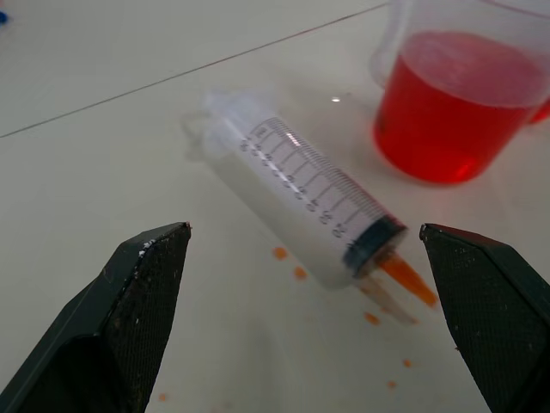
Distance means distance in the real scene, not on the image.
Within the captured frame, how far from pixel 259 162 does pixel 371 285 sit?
0.091 m

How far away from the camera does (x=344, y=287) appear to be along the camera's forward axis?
16.7 centimetres

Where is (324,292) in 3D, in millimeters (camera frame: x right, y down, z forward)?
(24, 41, 165)

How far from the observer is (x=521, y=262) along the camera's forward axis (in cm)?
6.9

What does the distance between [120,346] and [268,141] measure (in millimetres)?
151

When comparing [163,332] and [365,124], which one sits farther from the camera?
[365,124]

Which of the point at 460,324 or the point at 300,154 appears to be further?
the point at 300,154

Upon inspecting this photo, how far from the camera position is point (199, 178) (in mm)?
205

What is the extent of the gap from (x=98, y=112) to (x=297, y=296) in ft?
0.609

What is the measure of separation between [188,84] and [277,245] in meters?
0.153

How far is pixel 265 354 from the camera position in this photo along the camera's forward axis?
5.54 inches

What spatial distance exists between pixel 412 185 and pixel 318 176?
0.073 m

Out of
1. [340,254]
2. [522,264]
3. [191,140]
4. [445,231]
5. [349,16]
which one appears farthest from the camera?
[349,16]

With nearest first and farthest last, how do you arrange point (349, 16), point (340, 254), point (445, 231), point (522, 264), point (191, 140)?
1. point (522, 264)
2. point (445, 231)
3. point (340, 254)
4. point (191, 140)
5. point (349, 16)

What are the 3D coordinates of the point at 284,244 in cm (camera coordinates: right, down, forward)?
(0.5, 2.0, 18.1)

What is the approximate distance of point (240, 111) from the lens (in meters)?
0.210

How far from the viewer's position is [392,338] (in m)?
0.149

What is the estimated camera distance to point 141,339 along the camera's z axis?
2.68 inches

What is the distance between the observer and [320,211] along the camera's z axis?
0.174 m

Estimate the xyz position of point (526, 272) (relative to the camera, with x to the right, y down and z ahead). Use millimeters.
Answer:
(50, 13, 67)

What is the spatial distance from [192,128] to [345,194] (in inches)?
4.63

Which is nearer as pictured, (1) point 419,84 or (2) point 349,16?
(1) point 419,84

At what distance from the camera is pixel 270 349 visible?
142 mm
